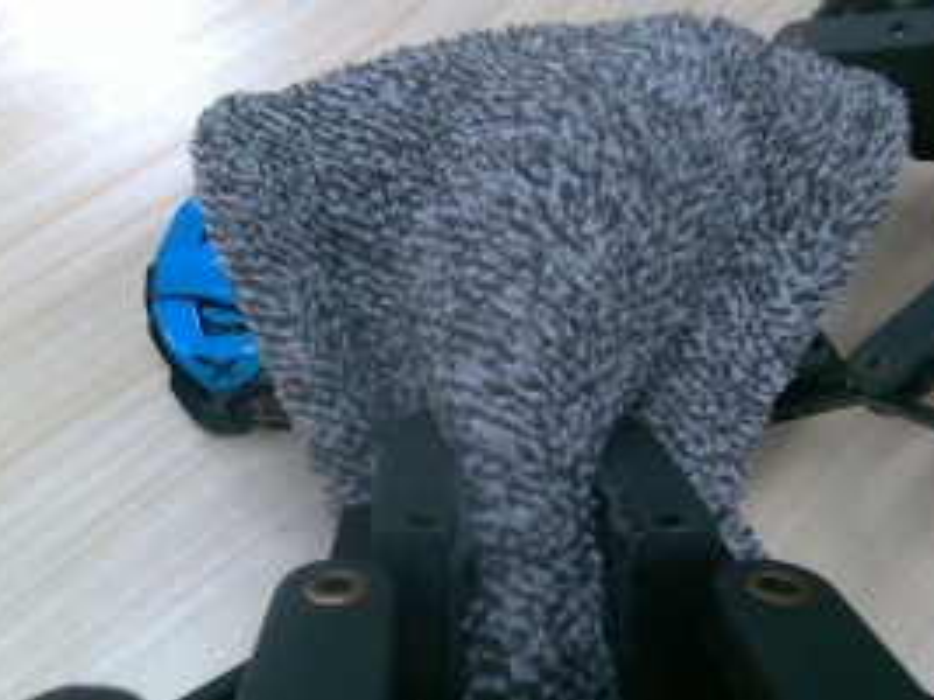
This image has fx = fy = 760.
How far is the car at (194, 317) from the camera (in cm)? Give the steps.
Real size ≈ 5.1 cm
Edges: (163, 238), (240, 433)
Apparent size = √((240 - 163)² + (433 - 238)²) = 210 px
Depth = focal length · real size / apparent size = 760 · 5.1 / 210 = 18.5 cm
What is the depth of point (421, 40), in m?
0.232
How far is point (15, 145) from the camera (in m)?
0.206
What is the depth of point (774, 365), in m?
0.101
